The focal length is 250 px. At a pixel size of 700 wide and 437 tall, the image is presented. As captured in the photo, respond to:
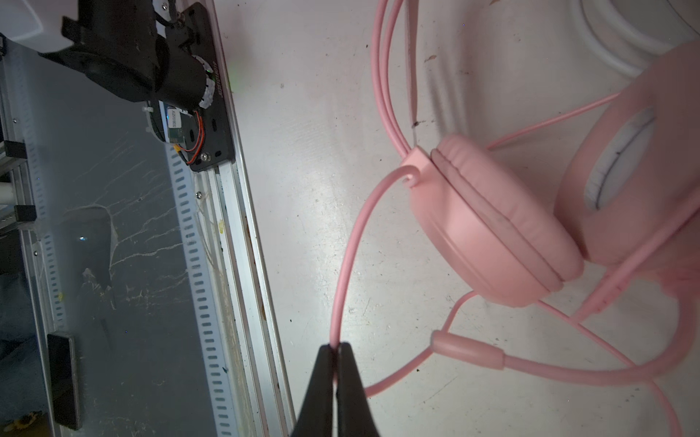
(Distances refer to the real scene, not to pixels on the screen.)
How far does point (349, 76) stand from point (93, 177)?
18.21 inches

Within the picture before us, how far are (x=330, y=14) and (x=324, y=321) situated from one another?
0.325 meters

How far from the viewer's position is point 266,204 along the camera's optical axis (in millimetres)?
308

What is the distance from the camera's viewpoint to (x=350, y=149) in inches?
10.54

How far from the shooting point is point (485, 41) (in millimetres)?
221

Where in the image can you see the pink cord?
(352, 242)

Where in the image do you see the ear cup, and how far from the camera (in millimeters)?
(492, 223), 114 millimeters

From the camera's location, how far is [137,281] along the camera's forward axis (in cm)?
39.0

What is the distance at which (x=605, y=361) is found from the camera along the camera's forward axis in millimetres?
201

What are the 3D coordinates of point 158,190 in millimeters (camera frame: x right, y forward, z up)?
(-265, 367, 38)

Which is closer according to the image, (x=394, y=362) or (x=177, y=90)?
(x=394, y=362)

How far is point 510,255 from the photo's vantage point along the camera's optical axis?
0.370ft

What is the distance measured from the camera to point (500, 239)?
0.113 m

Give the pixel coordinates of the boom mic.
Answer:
(467, 351)

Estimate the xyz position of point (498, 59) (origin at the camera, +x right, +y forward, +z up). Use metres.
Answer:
(0.145, 0.218, 0.132)

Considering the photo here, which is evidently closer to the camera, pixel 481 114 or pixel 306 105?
pixel 481 114

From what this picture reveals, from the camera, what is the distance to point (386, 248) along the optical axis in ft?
0.849

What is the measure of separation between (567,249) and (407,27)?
235 mm

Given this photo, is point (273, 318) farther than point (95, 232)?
No

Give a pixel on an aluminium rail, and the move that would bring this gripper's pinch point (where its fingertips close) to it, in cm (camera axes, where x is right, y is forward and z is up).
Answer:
(234, 265), offset (-13.5, 23.5, -1.0)

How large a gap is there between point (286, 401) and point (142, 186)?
0.360m
